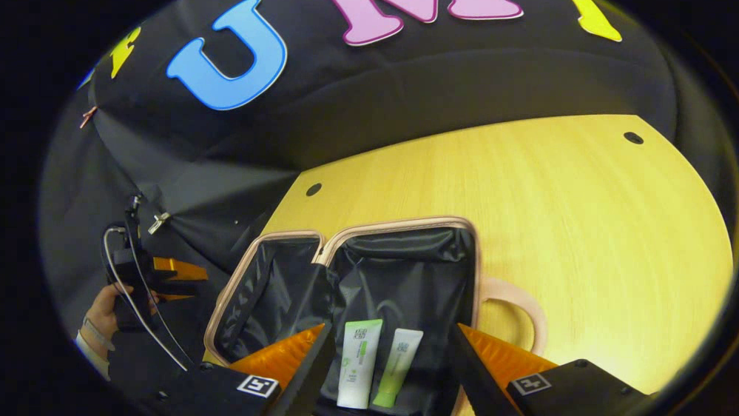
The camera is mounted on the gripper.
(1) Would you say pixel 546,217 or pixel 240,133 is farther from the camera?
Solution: pixel 240,133
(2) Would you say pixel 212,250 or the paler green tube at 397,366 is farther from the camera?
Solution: pixel 212,250
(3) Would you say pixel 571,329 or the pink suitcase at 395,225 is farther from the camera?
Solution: the pink suitcase at 395,225
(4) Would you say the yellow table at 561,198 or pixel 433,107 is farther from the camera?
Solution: pixel 433,107
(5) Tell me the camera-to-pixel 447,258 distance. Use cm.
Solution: around 29.1 cm
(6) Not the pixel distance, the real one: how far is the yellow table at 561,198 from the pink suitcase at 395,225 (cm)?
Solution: around 26.9 cm
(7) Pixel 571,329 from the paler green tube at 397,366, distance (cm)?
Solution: around 20.7 cm
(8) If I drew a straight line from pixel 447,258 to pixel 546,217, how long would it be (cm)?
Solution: around 16.7 cm
